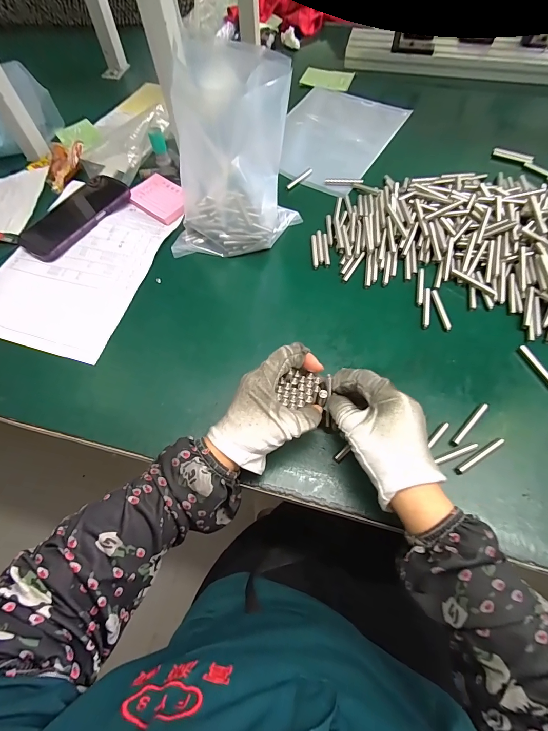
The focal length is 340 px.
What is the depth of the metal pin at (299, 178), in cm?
53.9
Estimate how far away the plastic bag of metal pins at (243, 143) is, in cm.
40.7
